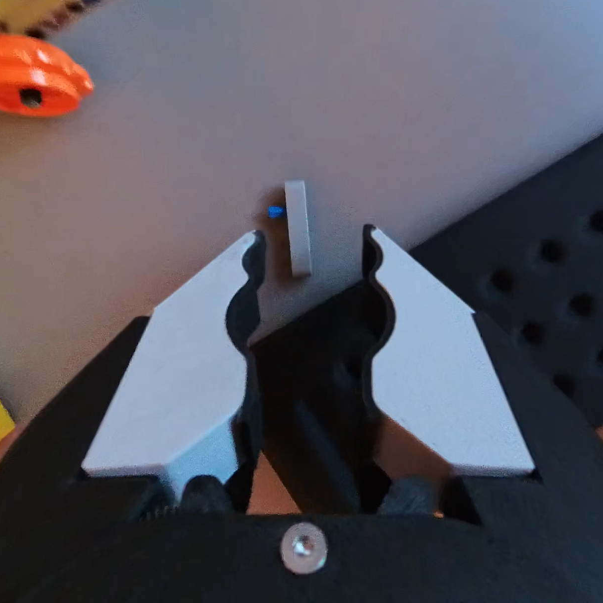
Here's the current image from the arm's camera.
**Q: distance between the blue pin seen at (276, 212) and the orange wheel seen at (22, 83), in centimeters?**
approx. 9.4 centimeters

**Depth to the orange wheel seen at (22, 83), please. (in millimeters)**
approx. 129 millimeters

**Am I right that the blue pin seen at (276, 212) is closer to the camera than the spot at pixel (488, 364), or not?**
no

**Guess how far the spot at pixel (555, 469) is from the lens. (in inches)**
approx. 2.5 inches

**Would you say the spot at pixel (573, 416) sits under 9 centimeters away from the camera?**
yes

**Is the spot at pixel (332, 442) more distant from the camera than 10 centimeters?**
yes

